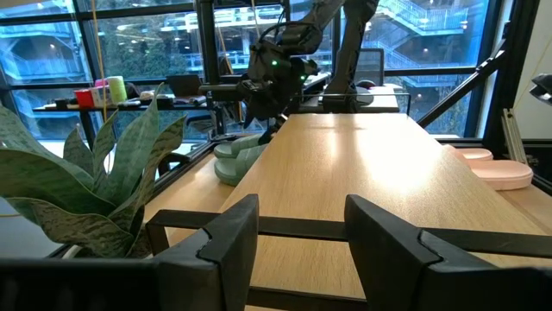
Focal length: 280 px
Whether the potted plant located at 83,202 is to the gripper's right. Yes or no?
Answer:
No
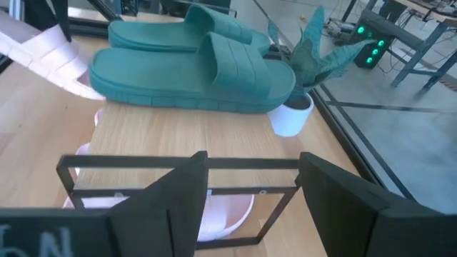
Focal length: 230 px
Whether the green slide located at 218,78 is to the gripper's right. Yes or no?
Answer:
No
